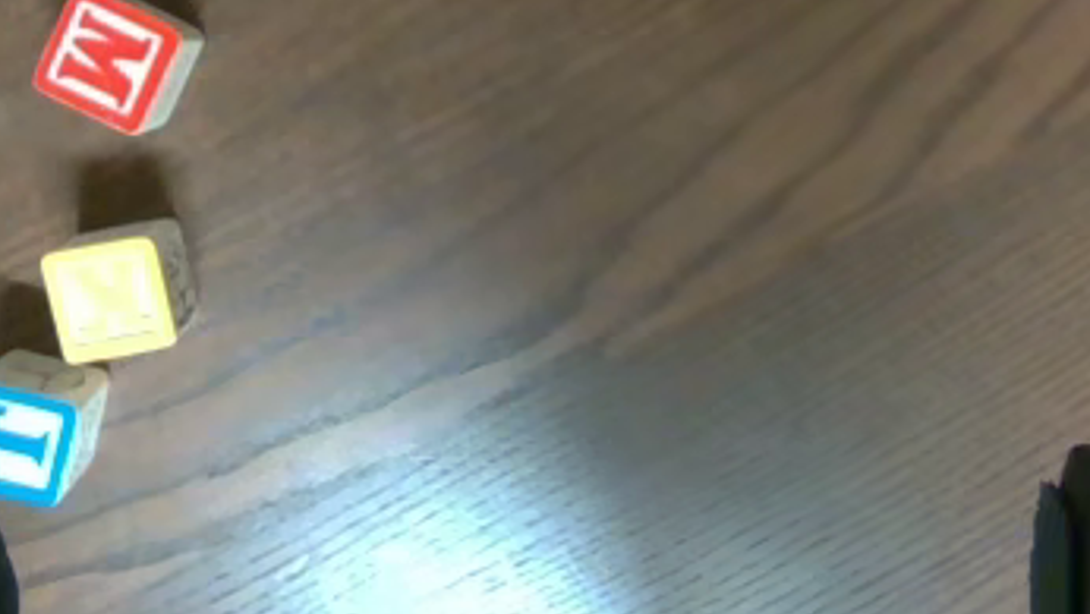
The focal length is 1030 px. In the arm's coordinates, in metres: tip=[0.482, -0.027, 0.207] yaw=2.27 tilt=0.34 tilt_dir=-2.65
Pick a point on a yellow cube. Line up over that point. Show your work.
Yellow cube: at (114, 275)
Where the gripper would land: (451, 244)
Offset right in the picture: about -0.090 m
Offset up in the picture: about -0.004 m
Picture right, in the arm's axes = (cos(yaw), sin(yaw)) = (cos(2.27), sin(2.27)) = (-0.644, 0.765)
Picture up, in the arm's axes = (-sin(yaw), cos(yaw)) = (-0.765, -0.644)
Move = offset right * picture right + offset up * picture up = -0.090 * (-0.644, 0.765) + (-0.004) * (-0.765, -0.644) = (0.061, -0.066) m
Goal = tip + move = (0.482, -0.027) + (0.061, -0.066) = (0.543, -0.093) m
Length of the move = sqrt(0.061^2 + (-0.066)^2) = 0.090 m
Lined up to begin with (within 0.02 m)? 0.090 >= 0.02, so no
